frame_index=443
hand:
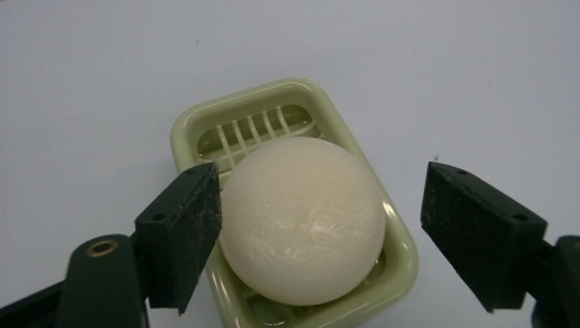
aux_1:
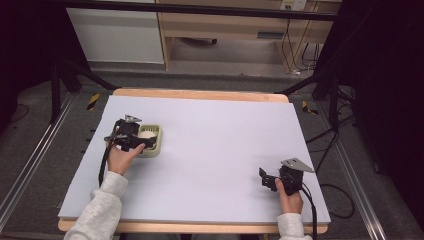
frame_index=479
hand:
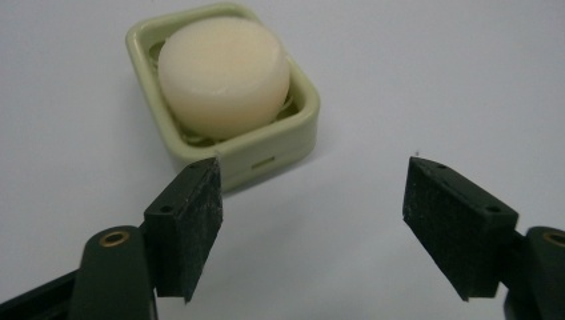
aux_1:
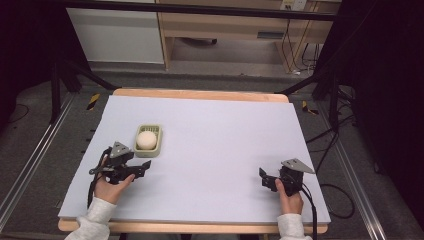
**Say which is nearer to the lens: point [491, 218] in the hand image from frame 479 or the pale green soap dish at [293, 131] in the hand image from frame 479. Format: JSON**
{"answer": "point [491, 218] in the hand image from frame 479"}

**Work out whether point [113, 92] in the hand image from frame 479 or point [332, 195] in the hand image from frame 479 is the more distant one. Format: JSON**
{"answer": "point [113, 92] in the hand image from frame 479"}

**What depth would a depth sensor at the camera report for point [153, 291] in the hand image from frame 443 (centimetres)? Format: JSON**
{"answer_cm": 6.8}

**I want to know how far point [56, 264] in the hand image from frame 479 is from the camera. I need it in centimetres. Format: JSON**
{"answer_cm": 13.2}

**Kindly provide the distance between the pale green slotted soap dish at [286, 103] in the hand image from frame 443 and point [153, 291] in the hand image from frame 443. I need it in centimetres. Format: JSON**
{"answer_cm": 12.1}

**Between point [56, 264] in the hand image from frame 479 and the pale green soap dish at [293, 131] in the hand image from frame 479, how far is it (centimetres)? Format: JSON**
{"answer_cm": 12.8}

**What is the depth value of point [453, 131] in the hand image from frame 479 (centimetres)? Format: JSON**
{"answer_cm": 18.7}

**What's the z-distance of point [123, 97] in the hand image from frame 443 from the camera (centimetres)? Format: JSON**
{"answer_cm": 19.3}

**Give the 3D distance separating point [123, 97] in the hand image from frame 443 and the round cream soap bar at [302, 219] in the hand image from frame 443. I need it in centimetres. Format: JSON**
{"answer_cm": 15.4}

